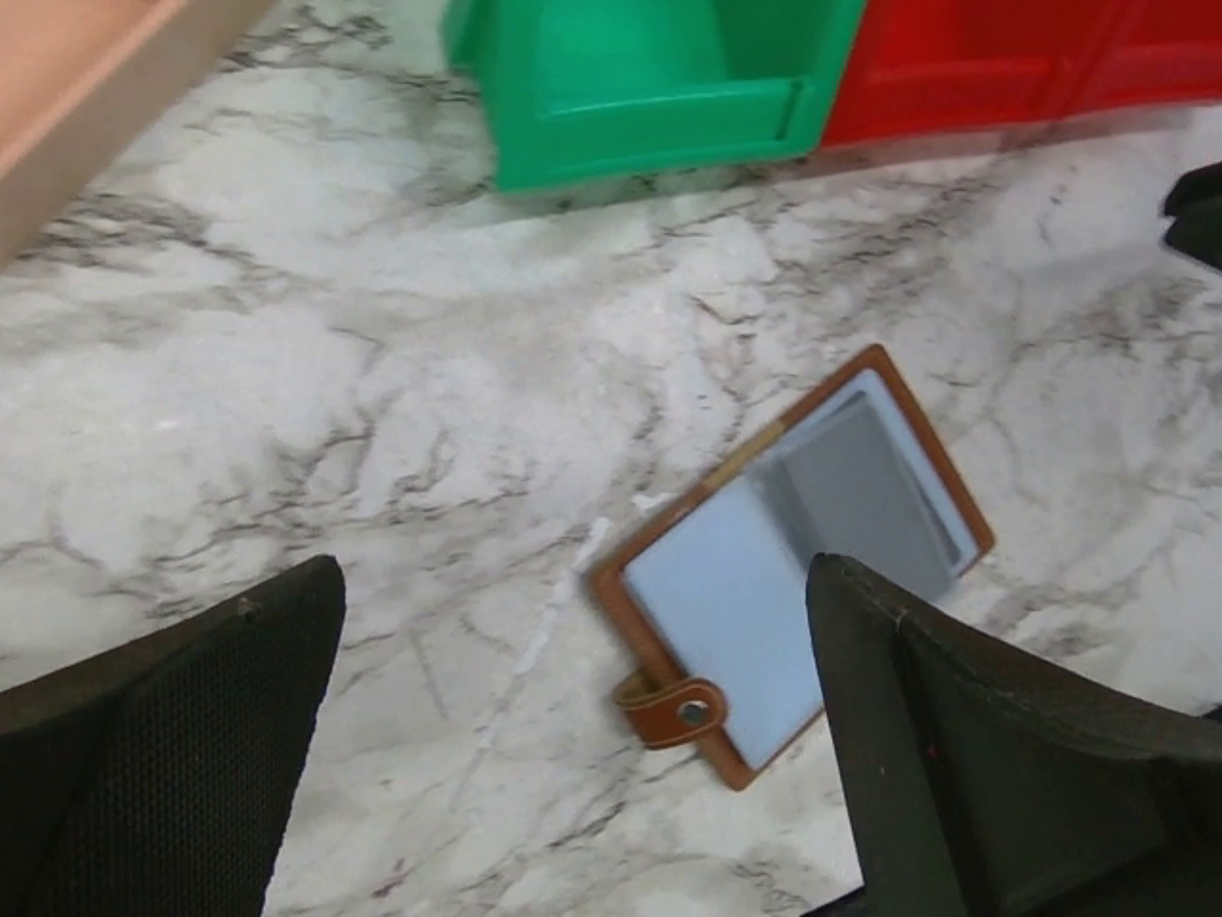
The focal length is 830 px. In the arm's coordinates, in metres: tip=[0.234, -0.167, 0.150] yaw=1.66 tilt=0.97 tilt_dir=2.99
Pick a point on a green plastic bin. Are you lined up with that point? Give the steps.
Green plastic bin: pixel (587, 109)
Going straight down, the gripper lands at: (453, 545)
Offset right in the picture ≈ 0.031 m
Offset up in the picture ≈ 0.132 m
Picture right, in the arm's axes = (cos(yaw), sin(yaw)) = (cos(1.66), sin(1.66)) = (-0.089, 0.996)
Picture up, in the arm's axes = (-sin(yaw), cos(yaw)) = (-0.996, -0.089)
Move = offset right · picture right + offset up · picture up = 0.031 · (-0.089, 0.996) + 0.132 · (-0.996, -0.089) = (-0.134, 0.019) m
Goal = tip + move = (0.234, -0.167) + (-0.134, 0.019) = (0.100, -0.148) m
Distance to move = √((-0.134)² + 0.019²) = 0.135 m
Lined up (within 0.02 m)? 0.135 ≥ 0.02, so no
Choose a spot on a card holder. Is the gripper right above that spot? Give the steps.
Card holder: pixel (841, 486)
Going straight down, the gripper lands at: (453, 545)
Offset right in the picture ≈ 0.147 m
Offset up in the picture ≈ 0.021 m
Picture right, in the arm's axes = (cos(yaw), sin(yaw)) = (cos(1.66), sin(1.66)) = (-0.089, 0.996)
Picture up, in the arm's axes = (-sin(yaw), cos(yaw)) = (-0.996, -0.089)
Move = offset right · picture right + offset up · picture up = 0.147 · (-0.089, 0.996) + 0.021 · (-0.996, -0.089) = (-0.034, 0.145) m
Goal = tip + move = (0.234, -0.167) + (-0.034, 0.145) = (0.200, -0.022) m
Distance to move = √((-0.034)² + 0.145²) = 0.149 m
Lined up (within 0.02 m)? 0.149 ≥ 0.02, so no
